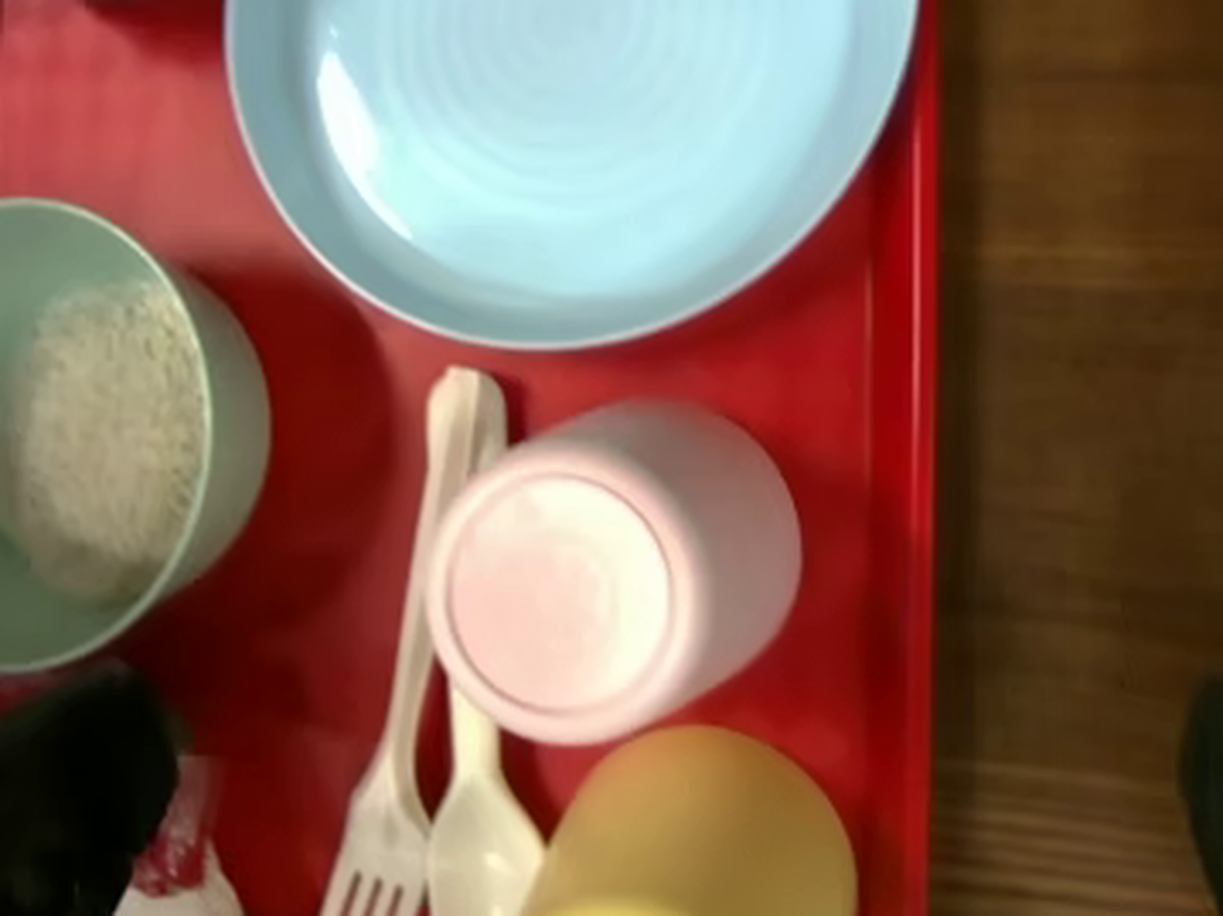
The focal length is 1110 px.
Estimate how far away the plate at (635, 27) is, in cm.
29.8
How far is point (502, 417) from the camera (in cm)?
29.4
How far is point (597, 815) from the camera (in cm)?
25.1
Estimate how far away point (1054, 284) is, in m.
0.275
